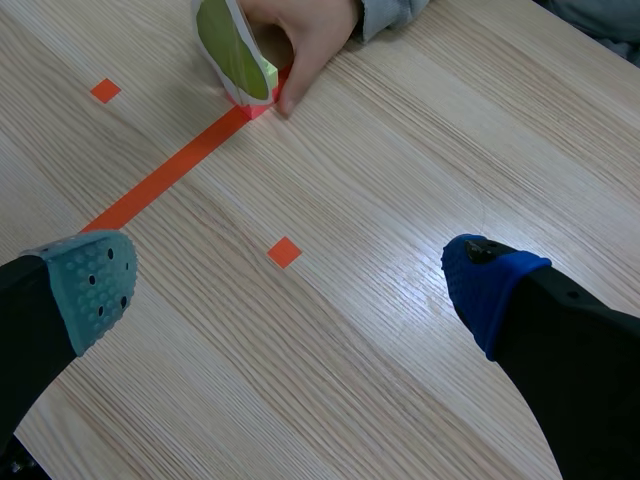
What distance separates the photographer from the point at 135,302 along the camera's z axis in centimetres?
28.5

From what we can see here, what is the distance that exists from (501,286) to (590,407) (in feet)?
0.093

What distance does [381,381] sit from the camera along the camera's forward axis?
0.920ft

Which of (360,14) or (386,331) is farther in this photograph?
(360,14)

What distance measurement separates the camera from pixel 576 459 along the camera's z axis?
0.234 feet

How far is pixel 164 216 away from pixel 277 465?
200 millimetres

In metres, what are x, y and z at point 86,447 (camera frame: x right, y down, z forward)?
(-0.157, 0.137, 0.252)

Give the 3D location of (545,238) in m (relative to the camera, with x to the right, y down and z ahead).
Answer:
(0.185, 0.000, 0.328)

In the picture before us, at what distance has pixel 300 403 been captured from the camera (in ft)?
0.890

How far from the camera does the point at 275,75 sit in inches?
13.03

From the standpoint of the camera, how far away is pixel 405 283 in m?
0.306

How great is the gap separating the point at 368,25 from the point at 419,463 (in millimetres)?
361

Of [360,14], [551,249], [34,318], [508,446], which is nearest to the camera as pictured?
[34,318]

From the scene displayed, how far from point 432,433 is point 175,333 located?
0.640 feet

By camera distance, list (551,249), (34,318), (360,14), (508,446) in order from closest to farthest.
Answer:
1. (34,318)
2. (508,446)
3. (551,249)
4. (360,14)

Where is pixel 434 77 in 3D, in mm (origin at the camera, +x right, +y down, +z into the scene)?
(104, -155, 376)

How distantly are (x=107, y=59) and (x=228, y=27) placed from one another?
0.162 metres

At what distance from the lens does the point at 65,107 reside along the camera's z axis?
33.5cm

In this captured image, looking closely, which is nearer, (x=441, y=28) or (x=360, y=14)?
(x=360, y=14)

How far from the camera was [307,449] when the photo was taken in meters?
0.262

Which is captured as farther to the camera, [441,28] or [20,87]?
[441,28]

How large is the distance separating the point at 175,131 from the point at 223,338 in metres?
0.181

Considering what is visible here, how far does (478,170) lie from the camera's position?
1.133 feet
